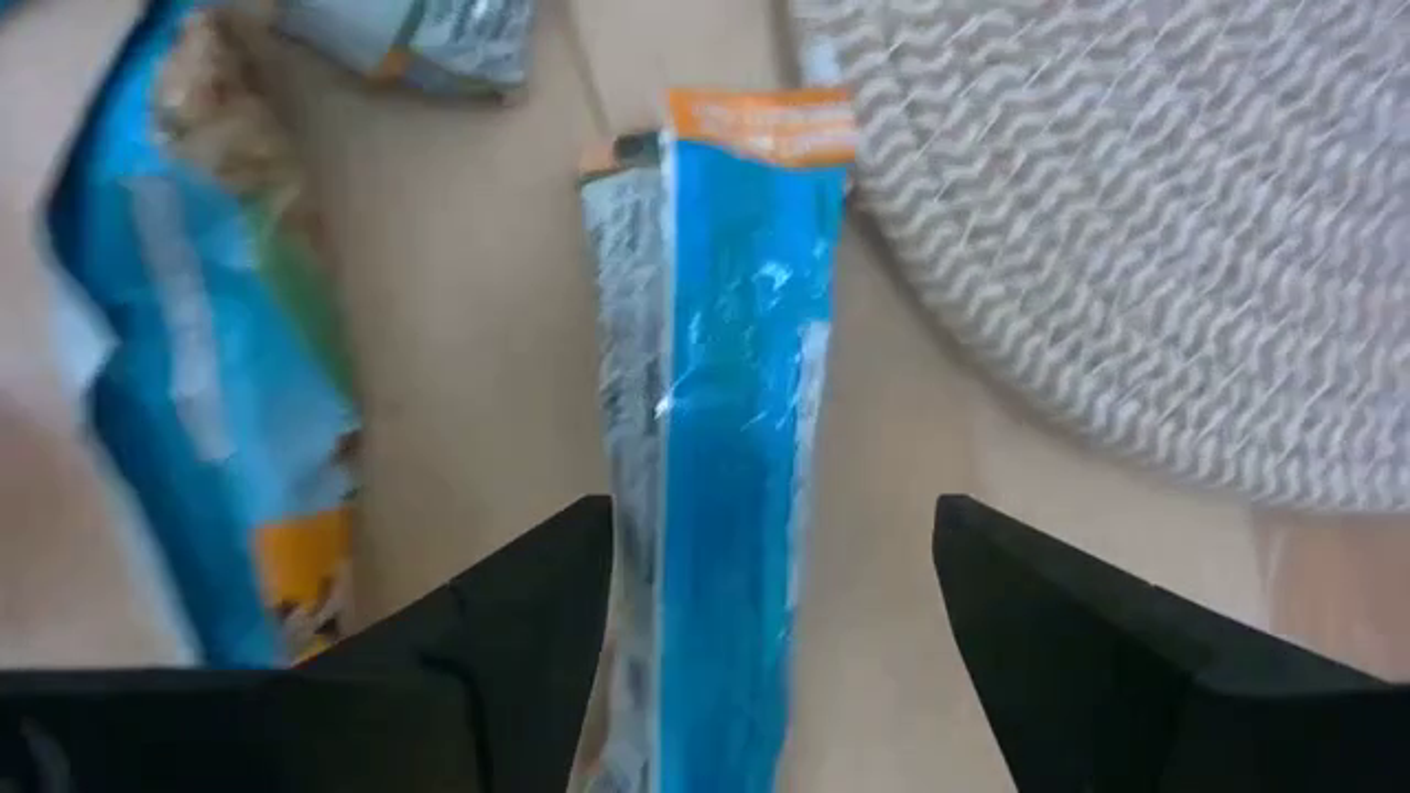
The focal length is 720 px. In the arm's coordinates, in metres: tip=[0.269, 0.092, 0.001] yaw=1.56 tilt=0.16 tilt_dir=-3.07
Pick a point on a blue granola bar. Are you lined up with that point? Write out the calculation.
Blue granola bar: at (739, 419)
Spot straight below the gripper: (778, 524)
Gap right in the picture ≈ -0.007 m
Gap up in the picture ≈ 0.020 m
Picture right, in the arm's axes = (cos(yaw), sin(yaw)) = (cos(1.56), sin(1.56)) = (0.011, 1.000)
Picture up, in the arm's axes = (-sin(yaw), cos(yaw)) = (-1.000, 0.011)
Move = gap right · picture right + gap up · picture up = -0.007 · (0.011, 1.000) + 0.020 · (-1.000, 0.011) = (-0.020, -0.007) m
Goal = tip + move = (0.269, 0.092) + (-0.020, -0.007) = (0.249, 0.085) m
Length of the move = √((-0.020)² + (-0.007)²) = 0.021 m
Lined up (within 0.02 m)? 0.021 ≥ 0.02, so no
